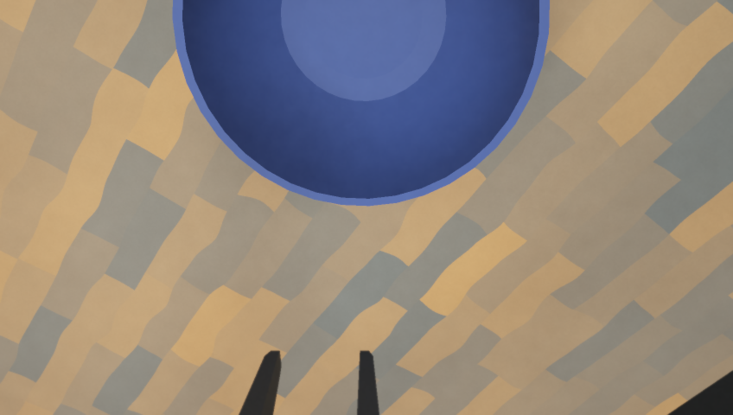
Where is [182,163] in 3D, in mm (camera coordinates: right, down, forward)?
(-81, -19, 233)

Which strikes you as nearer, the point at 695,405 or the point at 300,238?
the point at 300,238

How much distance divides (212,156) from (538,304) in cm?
17.4

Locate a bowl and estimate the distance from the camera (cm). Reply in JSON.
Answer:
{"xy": [361, 87], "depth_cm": 21.1}

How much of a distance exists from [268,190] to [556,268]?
143mm

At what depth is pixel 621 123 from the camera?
0.220 m

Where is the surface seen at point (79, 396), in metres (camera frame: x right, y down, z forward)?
(-0.166, 0.109, 0.305)

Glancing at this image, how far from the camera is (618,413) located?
30.3 centimetres

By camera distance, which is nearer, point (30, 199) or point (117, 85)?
point (117, 85)

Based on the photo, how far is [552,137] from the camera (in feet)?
0.735

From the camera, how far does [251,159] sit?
18.3cm

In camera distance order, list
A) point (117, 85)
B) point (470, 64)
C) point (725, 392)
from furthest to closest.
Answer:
point (725, 392)
point (117, 85)
point (470, 64)

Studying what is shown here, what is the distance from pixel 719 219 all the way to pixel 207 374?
0.271 m

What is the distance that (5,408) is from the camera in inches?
12.25

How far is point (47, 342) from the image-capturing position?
0.286 meters

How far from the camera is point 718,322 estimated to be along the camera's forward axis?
270 mm

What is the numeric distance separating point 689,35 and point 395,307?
0.569 ft

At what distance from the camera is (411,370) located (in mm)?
290
